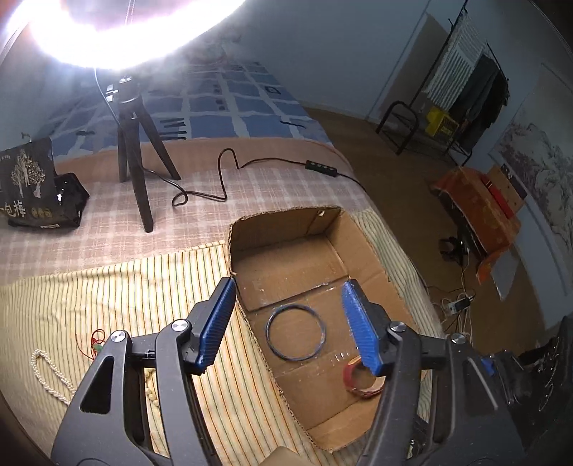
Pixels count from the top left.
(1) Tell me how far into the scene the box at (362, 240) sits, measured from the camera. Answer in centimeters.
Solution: 28.1 centimeters
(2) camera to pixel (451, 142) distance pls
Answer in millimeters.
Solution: 1697 millimeters
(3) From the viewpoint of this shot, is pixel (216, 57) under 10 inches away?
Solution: no
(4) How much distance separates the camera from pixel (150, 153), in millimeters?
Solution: 351 millimeters
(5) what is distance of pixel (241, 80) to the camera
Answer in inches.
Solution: 31.0 inches
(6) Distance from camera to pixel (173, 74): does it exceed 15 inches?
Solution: yes
